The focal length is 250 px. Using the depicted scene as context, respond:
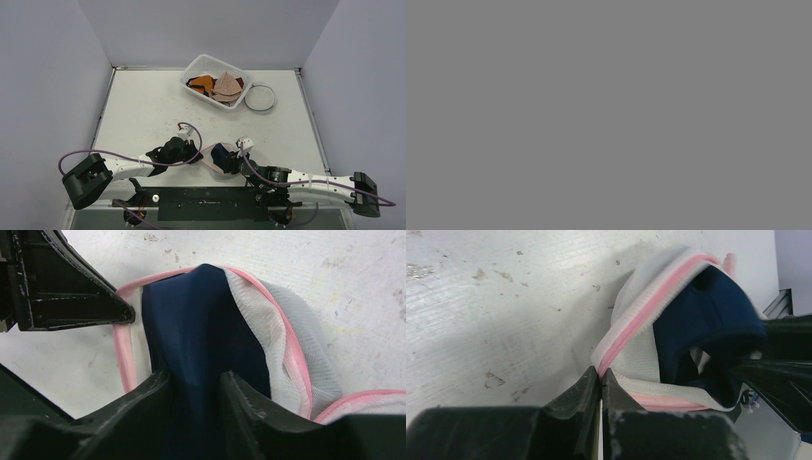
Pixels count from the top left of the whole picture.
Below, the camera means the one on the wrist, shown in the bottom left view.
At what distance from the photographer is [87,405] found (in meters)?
0.266

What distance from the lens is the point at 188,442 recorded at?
16.2 centimetres

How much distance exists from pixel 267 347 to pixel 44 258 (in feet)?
0.553

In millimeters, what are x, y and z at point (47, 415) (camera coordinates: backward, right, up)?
(-277, -175, -80)

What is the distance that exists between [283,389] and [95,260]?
287mm

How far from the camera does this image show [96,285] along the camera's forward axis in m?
0.199

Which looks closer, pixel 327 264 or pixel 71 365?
pixel 327 264

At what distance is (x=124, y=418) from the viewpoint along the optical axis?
7.7 centimetres

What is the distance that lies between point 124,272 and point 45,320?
0.133m

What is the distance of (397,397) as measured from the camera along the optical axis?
7.59 inches

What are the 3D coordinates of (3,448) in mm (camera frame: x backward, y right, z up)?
(-31, -25, -13)

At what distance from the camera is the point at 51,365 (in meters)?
0.294

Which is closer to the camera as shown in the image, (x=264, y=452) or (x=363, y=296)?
(x=264, y=452)

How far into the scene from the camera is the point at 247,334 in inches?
6.78

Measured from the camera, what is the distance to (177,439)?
16.2cm

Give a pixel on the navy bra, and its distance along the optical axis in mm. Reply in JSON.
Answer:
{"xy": [188, 316], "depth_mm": 155}

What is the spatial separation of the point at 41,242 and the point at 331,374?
23.7 cm

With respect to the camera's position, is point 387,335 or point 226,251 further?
point 226,251
